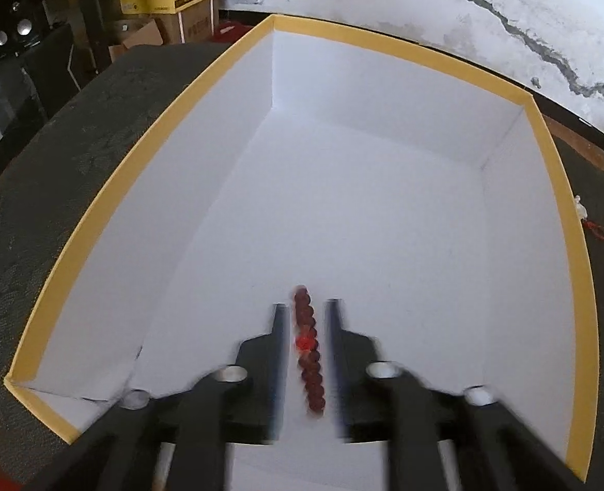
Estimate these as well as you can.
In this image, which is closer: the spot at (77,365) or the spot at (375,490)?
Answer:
The spot at (77,365).
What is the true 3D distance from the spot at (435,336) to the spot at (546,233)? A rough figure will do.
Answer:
Approx. 10 centimetres.
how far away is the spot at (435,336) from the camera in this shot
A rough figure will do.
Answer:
Approx. 20 centimetres.
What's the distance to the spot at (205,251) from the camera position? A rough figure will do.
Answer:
Approx. 22 centimetres.
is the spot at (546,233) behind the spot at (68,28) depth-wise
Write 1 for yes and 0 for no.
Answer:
0
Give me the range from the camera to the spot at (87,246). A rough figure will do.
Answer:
Approx. 11 centimetres.
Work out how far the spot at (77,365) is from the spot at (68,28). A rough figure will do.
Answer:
Approx. 97 centimetres.
